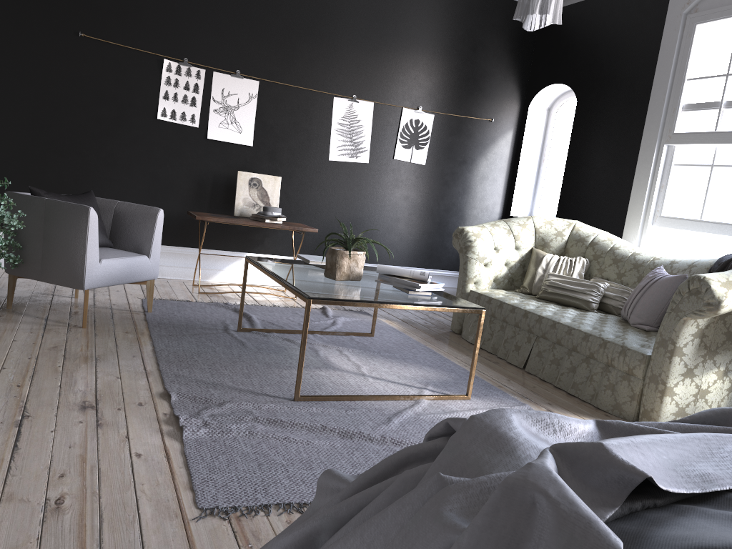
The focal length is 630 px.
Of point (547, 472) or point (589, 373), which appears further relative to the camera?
point (589, 373)

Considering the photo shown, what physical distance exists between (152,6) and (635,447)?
6066 mm

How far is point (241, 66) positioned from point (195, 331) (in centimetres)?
309

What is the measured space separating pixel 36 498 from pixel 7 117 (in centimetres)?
462

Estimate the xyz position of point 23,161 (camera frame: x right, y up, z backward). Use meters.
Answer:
(-3.07, 1.13, -5.70)

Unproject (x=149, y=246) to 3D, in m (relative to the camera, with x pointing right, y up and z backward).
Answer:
(-1.60, 0.30, -4.68)

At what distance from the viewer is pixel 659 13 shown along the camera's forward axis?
5884 millimetres

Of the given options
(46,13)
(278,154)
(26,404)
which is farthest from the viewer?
(278,154)

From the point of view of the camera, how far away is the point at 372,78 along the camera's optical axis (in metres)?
6.82

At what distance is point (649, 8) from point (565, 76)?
115 centimetres

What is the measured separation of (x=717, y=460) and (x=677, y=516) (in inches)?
11.3

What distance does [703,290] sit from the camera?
3373 mm

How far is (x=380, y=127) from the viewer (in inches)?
274

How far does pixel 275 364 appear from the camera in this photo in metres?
3.92

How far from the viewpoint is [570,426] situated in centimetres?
137

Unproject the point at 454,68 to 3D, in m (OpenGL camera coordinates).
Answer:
(1.01, 2.48, -7.18)

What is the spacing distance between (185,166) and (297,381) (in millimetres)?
3674

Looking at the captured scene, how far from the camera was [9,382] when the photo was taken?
3052 millimetres

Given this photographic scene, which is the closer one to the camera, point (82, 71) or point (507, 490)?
point (507, 490)

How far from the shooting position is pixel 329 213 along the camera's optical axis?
6926mm

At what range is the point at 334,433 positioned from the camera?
9.63 ft

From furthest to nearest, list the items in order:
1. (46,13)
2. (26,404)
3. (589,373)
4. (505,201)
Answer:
(505,201), (46,13), (589,373), (26,404)
